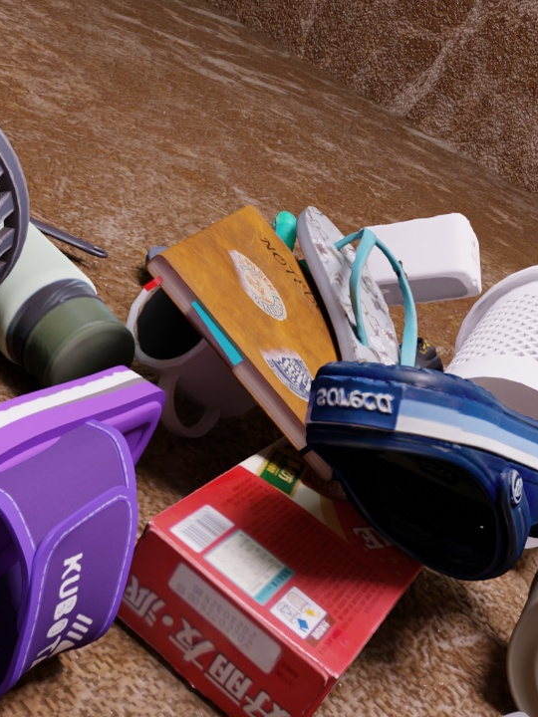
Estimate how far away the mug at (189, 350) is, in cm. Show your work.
Opposite edges: (146, 283), (244, 414)
True span: about 11.3 cm
Span in pixels = sqrt((244 - 146)^2 + (414 - 283)^2) = 164 px
Focal length: about 910 px
Distance = focal length * true span / span in pixels = 910 * 11.3 / 164 = 62.7 cm
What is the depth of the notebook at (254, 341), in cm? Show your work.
Opposite edges: (151, 258), (332, 476)
True span: about 18.9 cm
Span in pixels = sqrt((332 - 151)^2 + (476 - 258)^2) = 283 px
Distance = focal length * true span / span in pixels = 910 * 18.9 / 283 = 60.8 cm
